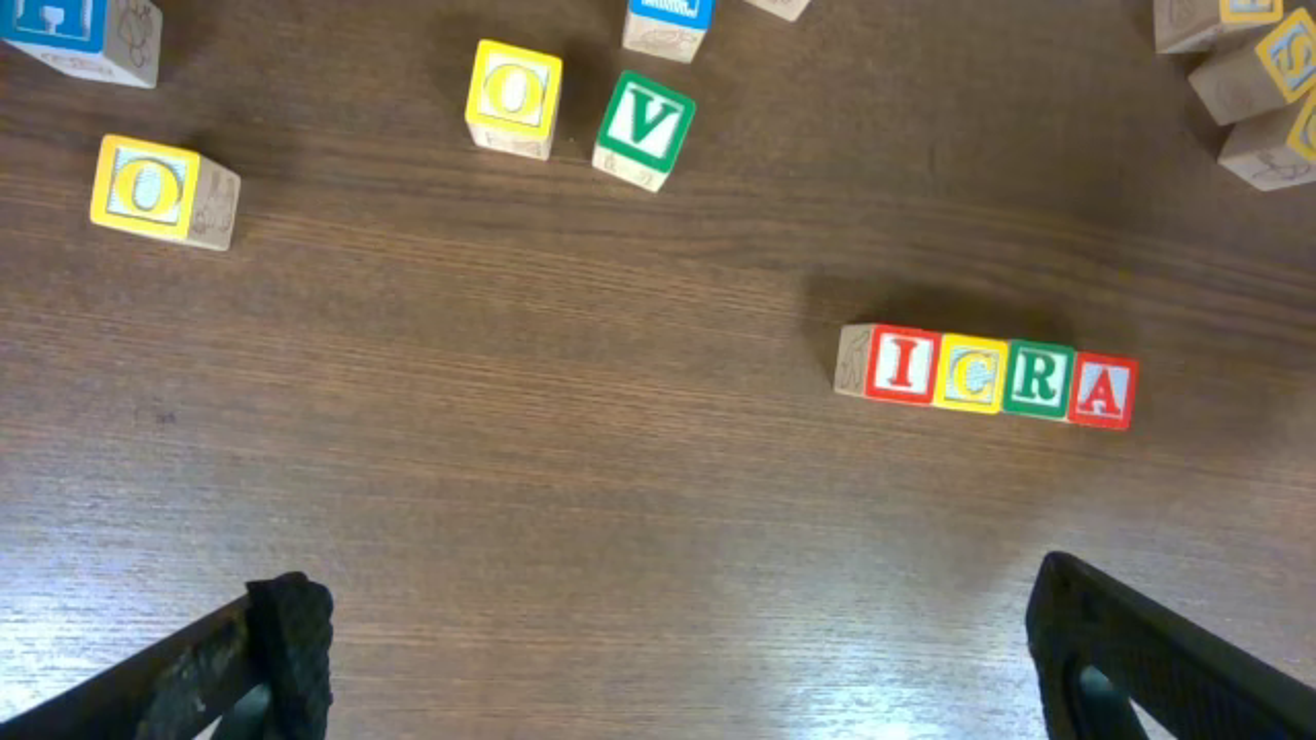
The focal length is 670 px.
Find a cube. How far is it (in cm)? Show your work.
Location: (161, 194)
Edge pixels: (157, 236), (175, 148)
Size in pixels = √((175 − 157)² + (236 − 148)²) = 90 px
Actual size ≈ 3.1 cm
Distance = focal length × actual size / size in pixels = 670 × 3.1 / 90 = 23.1 cm
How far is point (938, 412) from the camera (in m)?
0.301
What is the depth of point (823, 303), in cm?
29.1
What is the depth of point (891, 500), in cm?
29.9
